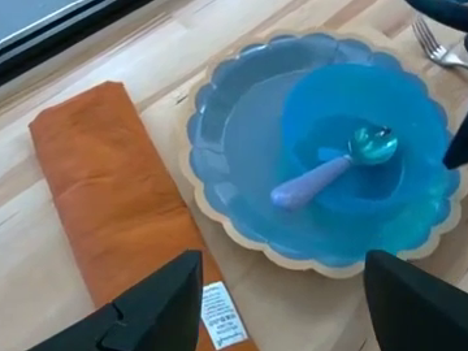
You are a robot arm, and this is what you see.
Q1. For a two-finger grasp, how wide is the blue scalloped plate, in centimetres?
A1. Roughly 22.6 cm.

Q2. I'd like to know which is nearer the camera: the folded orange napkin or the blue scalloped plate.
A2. The folded orange napkin.

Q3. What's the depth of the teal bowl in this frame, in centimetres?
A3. Roughly 35.4 cm.

